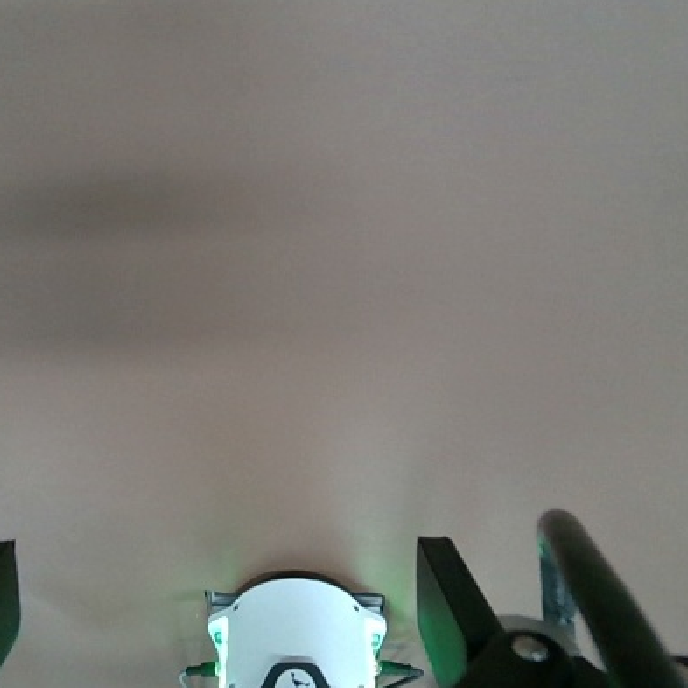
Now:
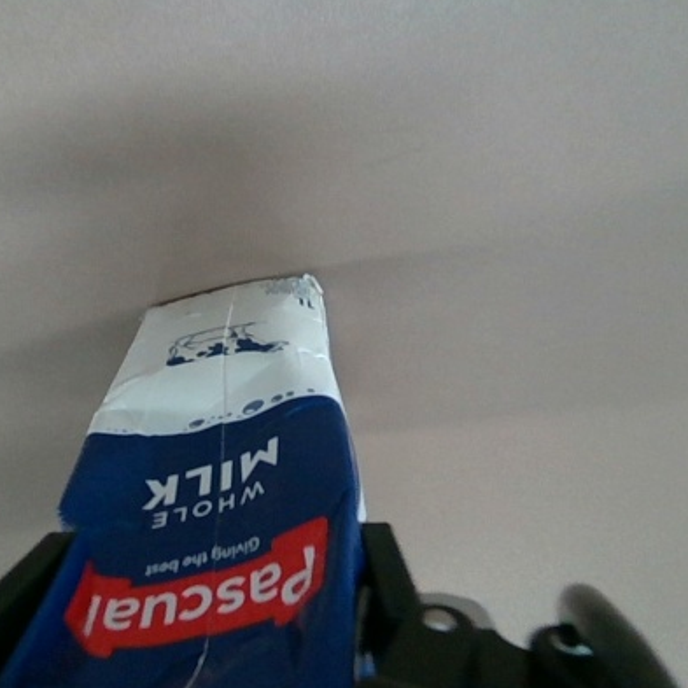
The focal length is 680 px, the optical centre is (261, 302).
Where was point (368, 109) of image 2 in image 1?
[518, 46]
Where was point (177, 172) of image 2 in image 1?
[399, 59]
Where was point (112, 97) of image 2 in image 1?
[377, 6]
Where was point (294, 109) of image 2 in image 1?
[477, 37]
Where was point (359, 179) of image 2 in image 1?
[500, 86]
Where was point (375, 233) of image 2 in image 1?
[499, 120]
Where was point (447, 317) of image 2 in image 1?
[524, 180]
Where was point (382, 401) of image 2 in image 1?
[472, 225]
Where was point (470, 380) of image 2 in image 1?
[525, 222]
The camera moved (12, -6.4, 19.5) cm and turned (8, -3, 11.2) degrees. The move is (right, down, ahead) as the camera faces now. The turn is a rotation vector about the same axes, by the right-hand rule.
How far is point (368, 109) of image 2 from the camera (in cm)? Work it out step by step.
Match in image 1: (518, 46)
Lens distortion: small
With the camera's turn undone = (518, 46) rotated by (-8, 3, -11.2) degrees = (502, 99)
Disparity in x = 502 - 368 = 134 px
Pixels from centre = 502 - 261 = 241 px
Depth = (focal length * move right - pixels from centre * move ahead) / disparity = (680 * 12 - 241 * 19.5) / 134 = (8160 - 4699.5) / 134 = 3460.5 / 134 = 25.8 cm
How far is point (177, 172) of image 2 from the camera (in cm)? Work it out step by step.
Match in image 1: (399, 59)
Lens distortion: small
With the camera's turn undone = (399, 59) rotated by (-8, 3, -11.2) degrees = (390, 135)
Disparity in x = 390 - 177 = 213 px
Pixels from centre = 390 - 261 = 129 px
Depth = (focal length * move right - pixels from centre * move ahead) / disparity = (680 * 12 - 129 * 19.5) / 213 = (8160 - 2515.5) / 213 = 5644.5 / 213 = 26.5 cm
